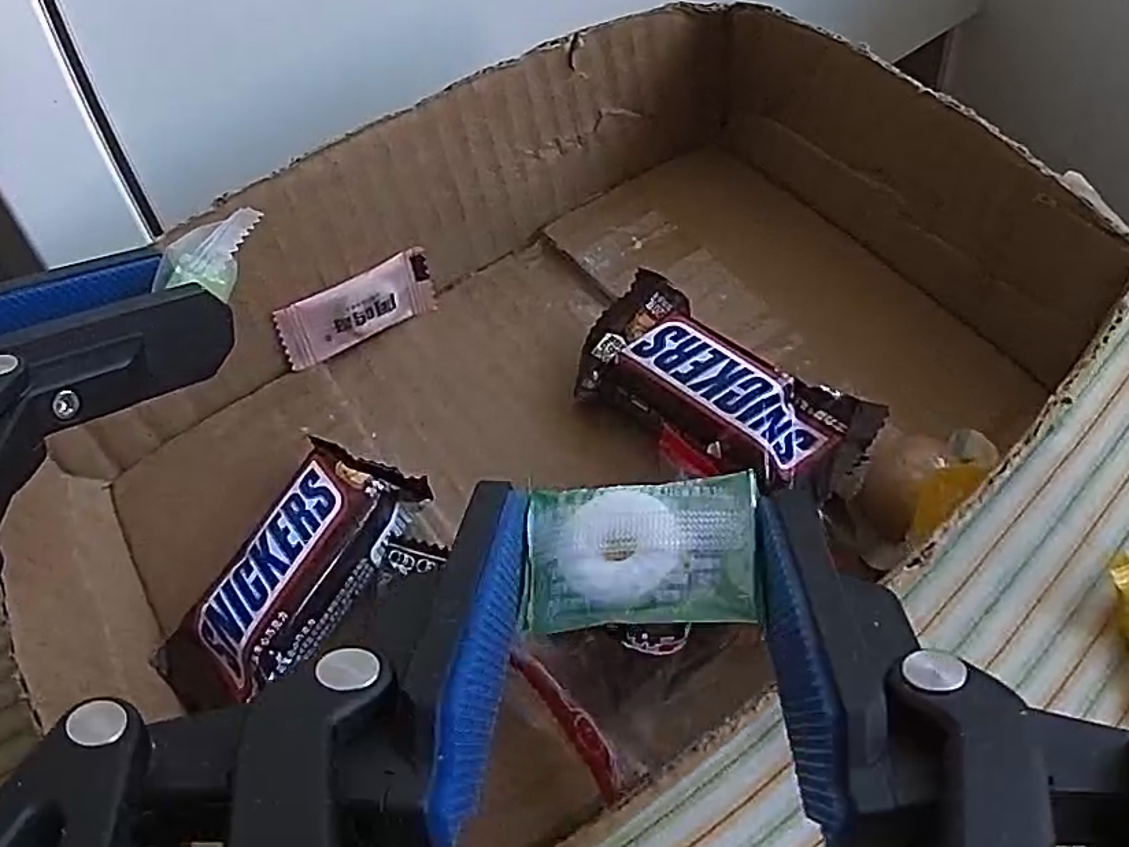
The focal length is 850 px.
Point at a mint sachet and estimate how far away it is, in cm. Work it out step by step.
Position in the image: (639, 551)
Edge pixels: (636, 486), (645, 628)
Size in pixels = √((645 − 636)² + (628 − 486)²) = 142 px
True size ≈ 2.1 cm
Distance = focal length × true size / size in pixels = 850 × 2.1 / 142 = 12.6 cm
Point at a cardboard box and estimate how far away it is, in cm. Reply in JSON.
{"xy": [413, 144], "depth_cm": 23.2}
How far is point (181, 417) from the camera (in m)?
0.220
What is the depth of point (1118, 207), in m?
0.610
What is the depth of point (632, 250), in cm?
26.6
